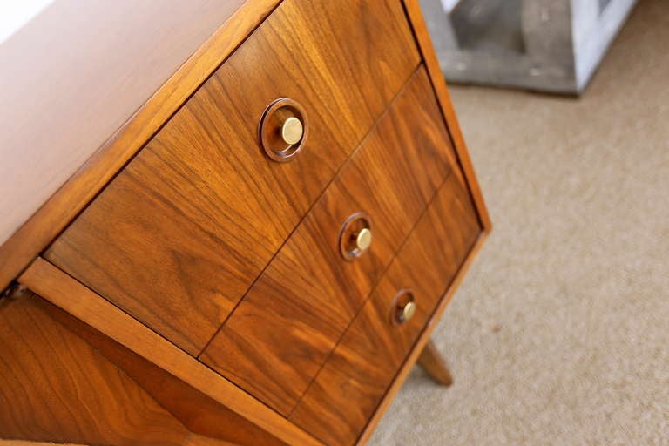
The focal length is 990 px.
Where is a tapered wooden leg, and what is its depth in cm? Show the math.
Position in the image: (435, 364)
Endpoints: (423, 347), (448, 385)
Size in the image = sqrt((448 - 423)^2 + (385 - 347)^2) = 45 px
True size: about 6.6 cm
Depth = focal length * true size / size in the image = 990 * 6.6 / 45 = 145.2 cm
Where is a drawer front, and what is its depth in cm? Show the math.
Position in the image: (319, 264)
Endpoints: (246, 389), (436, 104)
Size in the image = sqrt((436 - 246)^2 + (389 - 104)^2) = 343 px
True size: about 36.1 cm
Depth = focal length * true size / size in the image = 990 * 36.1 / 343 = 104.2 cm
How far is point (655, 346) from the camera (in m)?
1.395
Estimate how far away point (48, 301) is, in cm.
81.7
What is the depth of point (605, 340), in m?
1.431
